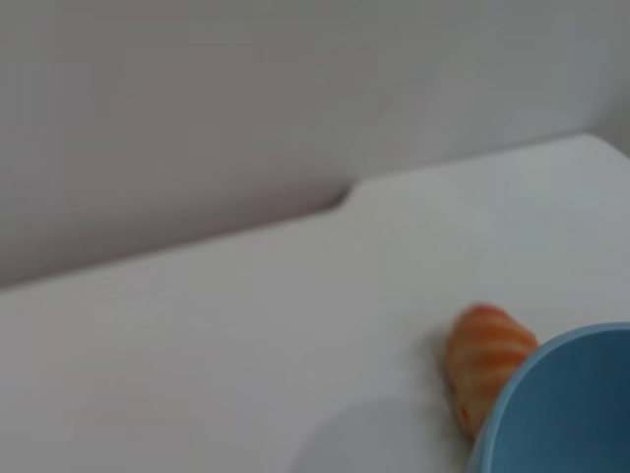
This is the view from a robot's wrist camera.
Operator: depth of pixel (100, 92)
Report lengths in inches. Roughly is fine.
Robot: 12 inches.
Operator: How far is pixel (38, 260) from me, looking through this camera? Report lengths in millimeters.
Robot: 355 millimeters from the camera.
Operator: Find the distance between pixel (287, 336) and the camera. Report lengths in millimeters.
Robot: Maybe 354 millimeters.
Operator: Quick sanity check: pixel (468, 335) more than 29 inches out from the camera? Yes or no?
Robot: No.
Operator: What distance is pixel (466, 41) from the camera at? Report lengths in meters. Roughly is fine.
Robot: Approximately 0.45 meters.
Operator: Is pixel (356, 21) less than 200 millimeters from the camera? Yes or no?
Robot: No.
